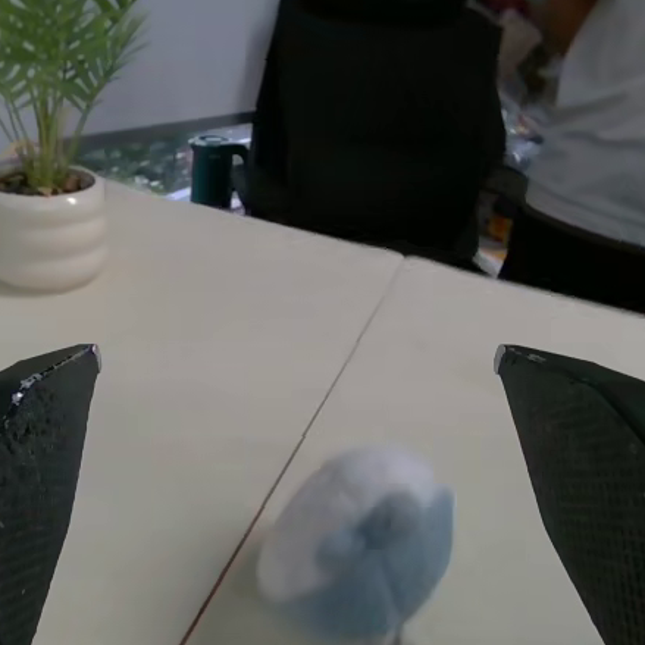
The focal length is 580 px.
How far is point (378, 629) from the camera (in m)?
0.192
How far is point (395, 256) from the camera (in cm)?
58.6
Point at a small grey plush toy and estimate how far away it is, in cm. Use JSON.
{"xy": [354, 557], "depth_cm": 17.7}
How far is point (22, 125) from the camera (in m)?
0.401
